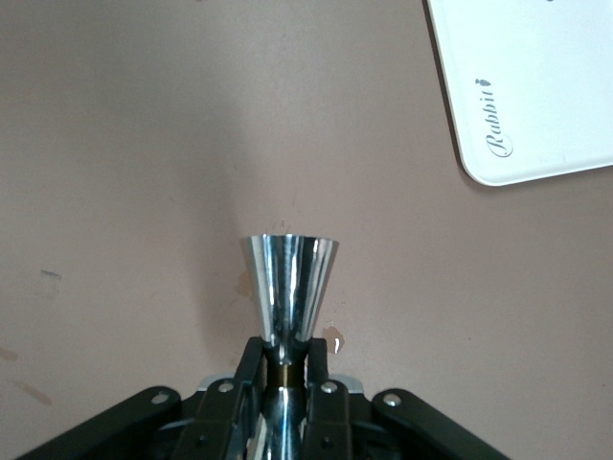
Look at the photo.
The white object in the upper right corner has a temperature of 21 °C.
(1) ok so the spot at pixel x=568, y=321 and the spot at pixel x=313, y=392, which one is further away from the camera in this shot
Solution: Probably the spot at pixel x=568, y=321.
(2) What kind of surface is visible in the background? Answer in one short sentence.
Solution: It is a plain, smooth beige-brown surface with a few wet spots and marks.
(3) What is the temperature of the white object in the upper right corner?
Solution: 21 °C
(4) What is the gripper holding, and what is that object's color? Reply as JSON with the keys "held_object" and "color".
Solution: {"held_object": "jigger", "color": "silver"}
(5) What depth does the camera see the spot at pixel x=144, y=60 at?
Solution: That's 37.0 cm.
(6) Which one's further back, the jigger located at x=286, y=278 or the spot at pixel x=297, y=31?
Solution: The spot at pixel x=297, y=31 is deeper.
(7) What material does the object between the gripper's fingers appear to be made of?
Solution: Shiny metal
